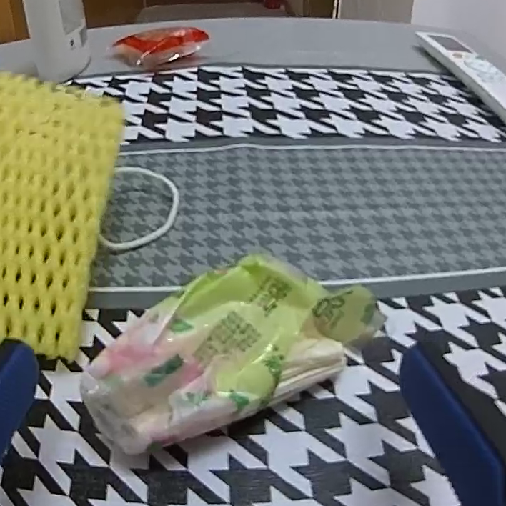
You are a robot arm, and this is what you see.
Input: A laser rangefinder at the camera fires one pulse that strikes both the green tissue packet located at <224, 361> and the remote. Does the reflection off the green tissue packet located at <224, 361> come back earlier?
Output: yes
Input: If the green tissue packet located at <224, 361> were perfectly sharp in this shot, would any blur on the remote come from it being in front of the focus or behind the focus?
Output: behind the focus
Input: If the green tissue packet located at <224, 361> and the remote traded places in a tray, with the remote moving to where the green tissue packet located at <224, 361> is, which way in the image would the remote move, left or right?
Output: left
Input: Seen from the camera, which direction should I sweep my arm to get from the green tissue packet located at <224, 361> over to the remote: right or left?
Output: right
